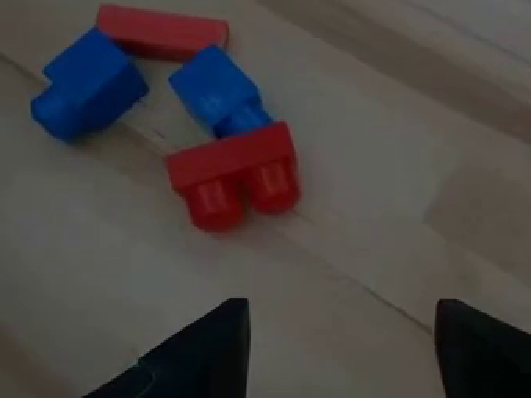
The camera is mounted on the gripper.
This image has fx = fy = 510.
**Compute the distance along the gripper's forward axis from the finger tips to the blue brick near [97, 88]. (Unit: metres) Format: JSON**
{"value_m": 0.179}

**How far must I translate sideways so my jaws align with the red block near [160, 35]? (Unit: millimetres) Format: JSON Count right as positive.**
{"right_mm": -91}

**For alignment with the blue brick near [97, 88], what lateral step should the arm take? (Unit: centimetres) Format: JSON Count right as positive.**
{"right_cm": -11.6}

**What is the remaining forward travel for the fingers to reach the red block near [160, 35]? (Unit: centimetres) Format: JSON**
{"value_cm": 21.6}

